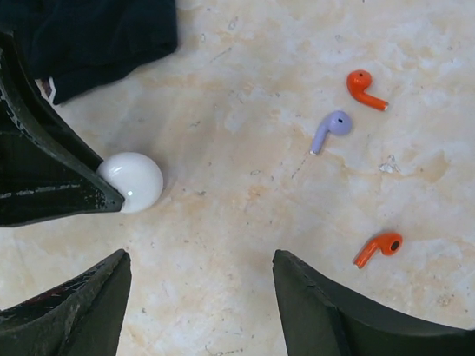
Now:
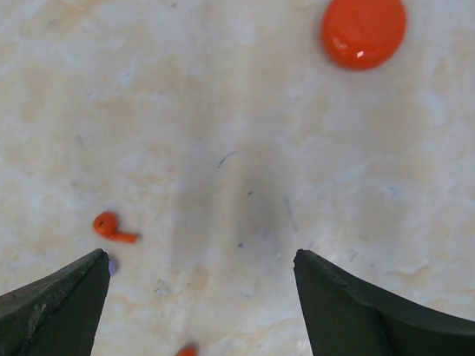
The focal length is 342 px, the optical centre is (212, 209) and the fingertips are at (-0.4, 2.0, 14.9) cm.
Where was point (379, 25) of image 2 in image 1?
out of view
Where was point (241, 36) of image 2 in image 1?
out of view
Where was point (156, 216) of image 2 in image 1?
[415, 91]
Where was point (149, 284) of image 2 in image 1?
[377, 156]
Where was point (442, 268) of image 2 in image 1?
out of view
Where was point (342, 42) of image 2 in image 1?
out of view
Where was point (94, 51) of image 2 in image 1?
out of view
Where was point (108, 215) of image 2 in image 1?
[363, 74]
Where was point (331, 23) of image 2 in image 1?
out of view
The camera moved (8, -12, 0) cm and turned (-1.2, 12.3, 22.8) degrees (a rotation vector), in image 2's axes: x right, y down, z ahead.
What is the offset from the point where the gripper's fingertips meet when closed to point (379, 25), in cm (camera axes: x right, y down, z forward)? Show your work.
Match in image 1: out of view, so can't triangulate
Depth by eye ~ 19.4 cm
Right of the camera ~ 9.6 cm
Down from the camera ~ -10.6 cm
From the fingertips = (right, down, depth) - fingertips = (9.6, -10.6, 19.4) - (-0.4, 2.0, 14.9) = (10.0, -12.6, 4.5) cm
Is that point where the fingertips would close? no
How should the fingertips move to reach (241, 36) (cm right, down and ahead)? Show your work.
Match in image 1: out of view, so can't triangulate
Depth by eye ~ 22.1 cm
Right of the camera = (x - centre x) * depth / focal length = (241 - 212) * 22.1 / 342 = 1.9 cm
Down from the camera = (y - centre y) * depth / focal length = (36 - 209) * 22.1 / 342 = -11.2 cm
From the fingertips = (right, down, depth) - fingertips = (1.9, -11.2, 22.1) - (-0.4, 2.0, 14.9) = (2.3, -13.2, 7.2) cm
Is that point where the fingertips would close? no
